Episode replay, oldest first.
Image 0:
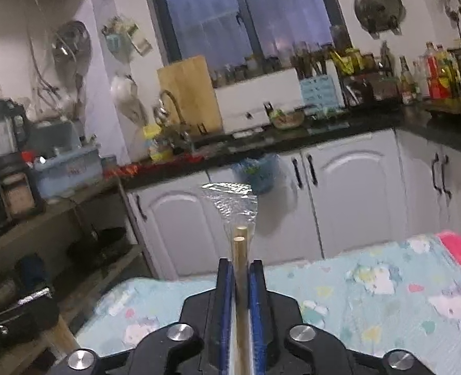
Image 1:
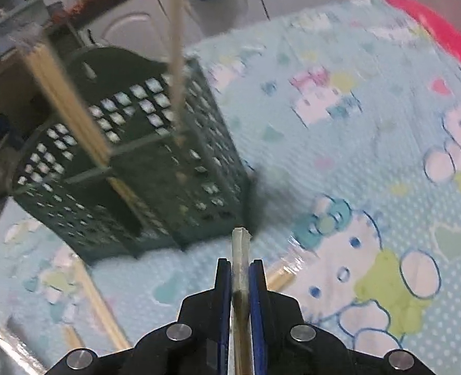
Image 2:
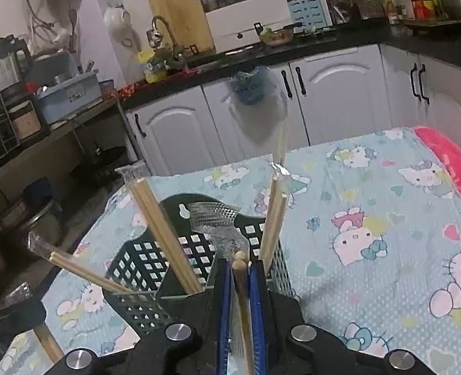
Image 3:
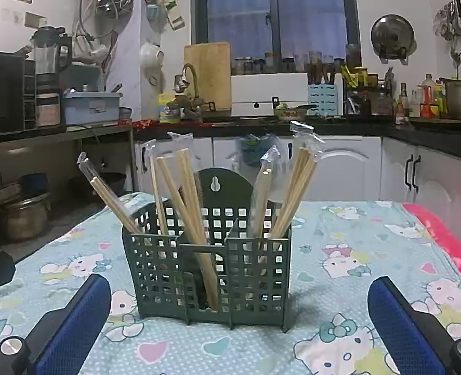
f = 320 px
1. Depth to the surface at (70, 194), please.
1.47 metres or so.
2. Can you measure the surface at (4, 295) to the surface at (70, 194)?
The distance is about 1.21 metres.
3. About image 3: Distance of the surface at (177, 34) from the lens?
Depth: 1.99 metres.
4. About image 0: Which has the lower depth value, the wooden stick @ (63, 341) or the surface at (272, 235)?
Closer: the wooden stick @ (63, 341)
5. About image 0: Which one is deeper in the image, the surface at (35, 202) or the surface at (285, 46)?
The surface at (285, 46) is the more distant one.
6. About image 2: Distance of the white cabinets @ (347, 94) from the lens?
Depth: 1.28 metres.
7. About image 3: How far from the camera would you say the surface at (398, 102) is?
I'd say 1.65 metres.
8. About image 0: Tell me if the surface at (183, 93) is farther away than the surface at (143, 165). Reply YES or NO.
YES.
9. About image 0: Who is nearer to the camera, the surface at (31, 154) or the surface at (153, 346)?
Going with the surface at (153, 346).
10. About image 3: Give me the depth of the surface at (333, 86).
The depth is 1.85 metres.
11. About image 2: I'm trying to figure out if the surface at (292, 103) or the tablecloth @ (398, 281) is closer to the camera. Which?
the tablecloth @ (398, 281)
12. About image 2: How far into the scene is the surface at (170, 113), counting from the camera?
I'd estimate 1.49 metres.
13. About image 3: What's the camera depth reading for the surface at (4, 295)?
Somewhere near 0.36 metres.
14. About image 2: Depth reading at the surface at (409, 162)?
Close to 0.50 metres.
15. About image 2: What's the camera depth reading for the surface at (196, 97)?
Roughly 1.43 metres from the viewpoint.
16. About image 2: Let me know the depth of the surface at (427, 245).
Depth: 0.33 metres.
